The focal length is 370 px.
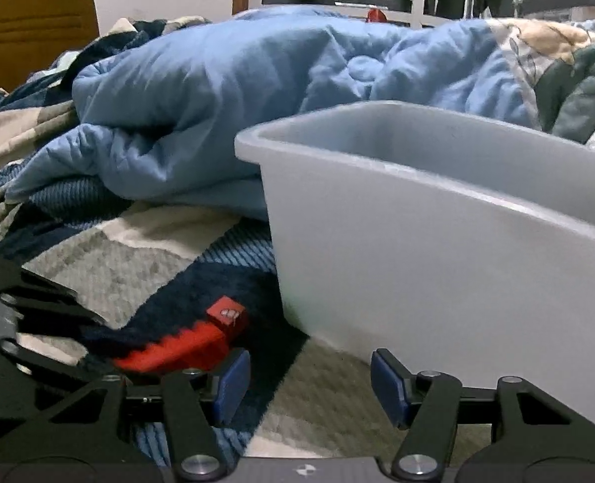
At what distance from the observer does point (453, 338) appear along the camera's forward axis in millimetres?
169

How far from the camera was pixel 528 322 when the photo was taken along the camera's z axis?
0.440 feet

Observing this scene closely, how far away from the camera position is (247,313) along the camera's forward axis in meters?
0.272

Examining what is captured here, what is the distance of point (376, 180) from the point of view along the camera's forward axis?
0.153 metres

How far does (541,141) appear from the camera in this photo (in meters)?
0.233

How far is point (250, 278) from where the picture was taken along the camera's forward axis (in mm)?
307

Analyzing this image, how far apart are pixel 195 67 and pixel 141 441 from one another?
0.305 meters

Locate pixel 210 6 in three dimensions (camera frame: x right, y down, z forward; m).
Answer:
(-0.571, -1.522, 2.007)

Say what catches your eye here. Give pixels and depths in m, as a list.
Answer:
- bunched blue duvet (266, 84): 0.315 m
- tub (465, 272): 0.146 m
- blanket (142, 263): 0.327 m
- long brick (178, 349): 0.210 m

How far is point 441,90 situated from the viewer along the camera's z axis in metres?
0.319

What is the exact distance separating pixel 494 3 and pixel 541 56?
2.511 m

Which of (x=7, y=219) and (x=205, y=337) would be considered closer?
(x=205, y=337)

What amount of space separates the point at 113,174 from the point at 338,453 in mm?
373

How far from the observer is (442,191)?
0.132 metres

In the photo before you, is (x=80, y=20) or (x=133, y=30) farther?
(x=80, y=20)

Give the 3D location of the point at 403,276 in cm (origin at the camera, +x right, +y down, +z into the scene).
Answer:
(5.1, 1.6, 17.3)

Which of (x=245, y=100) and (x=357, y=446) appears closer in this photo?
(x=357, y=446)

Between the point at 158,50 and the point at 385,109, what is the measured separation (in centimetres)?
25.2
